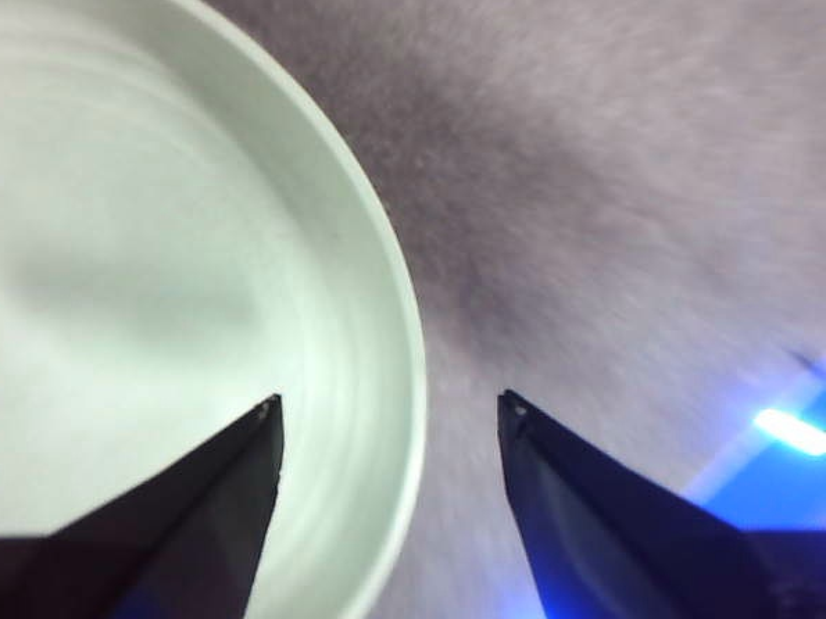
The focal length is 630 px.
Please state the horizontal and vertical adjustment that aligns the gripper's axis with the plate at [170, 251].
1. 6 cm right, 2 cm up
2. 6 cm right, 2 cm down
3. 6 cm left, 2 cm up
4. 6 cm left, 2 cm down

3.

Still short of the plate after the jaws advance 2 cm straight ahead?
1. Yes
2. No

1.

